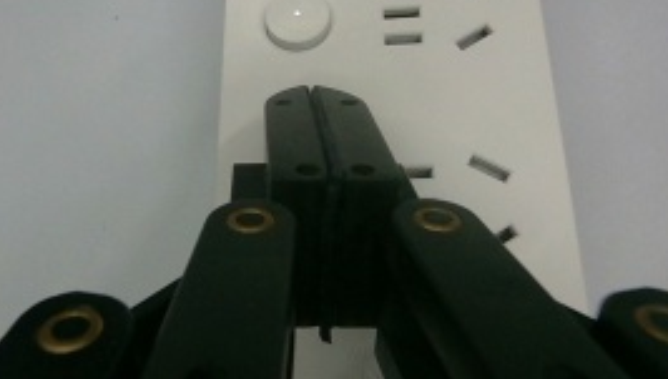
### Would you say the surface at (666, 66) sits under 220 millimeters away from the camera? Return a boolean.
true

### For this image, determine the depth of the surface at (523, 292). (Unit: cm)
6.6 centimeters

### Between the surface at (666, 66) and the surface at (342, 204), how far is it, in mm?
114 millimeters

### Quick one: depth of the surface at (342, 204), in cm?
8.1 centimeters

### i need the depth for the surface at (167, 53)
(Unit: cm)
15.9 centimeters

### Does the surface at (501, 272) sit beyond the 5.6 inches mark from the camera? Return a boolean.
false

